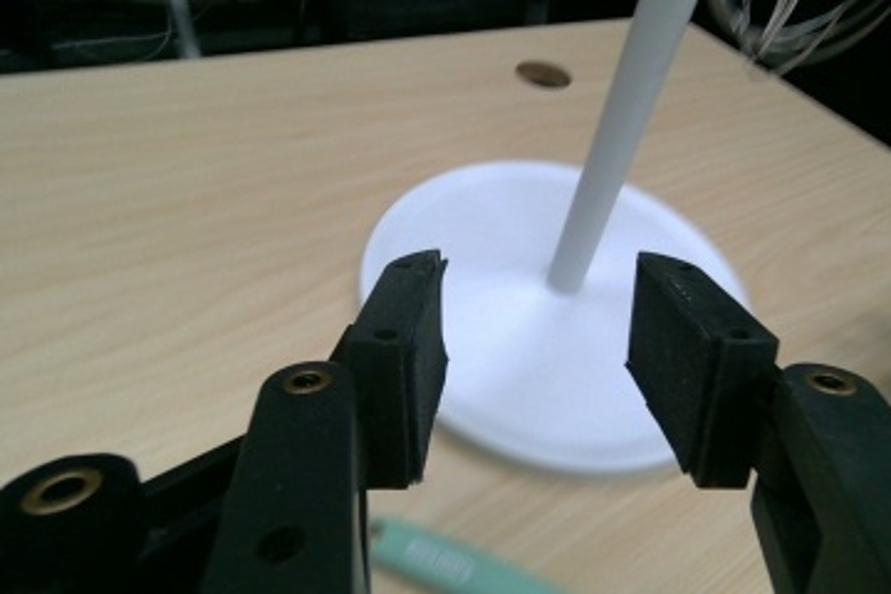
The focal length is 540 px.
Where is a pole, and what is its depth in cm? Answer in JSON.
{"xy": [607, 149], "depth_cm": 22.1}
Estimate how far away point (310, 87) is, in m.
0.389
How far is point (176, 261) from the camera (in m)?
0.267
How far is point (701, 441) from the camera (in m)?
0.084
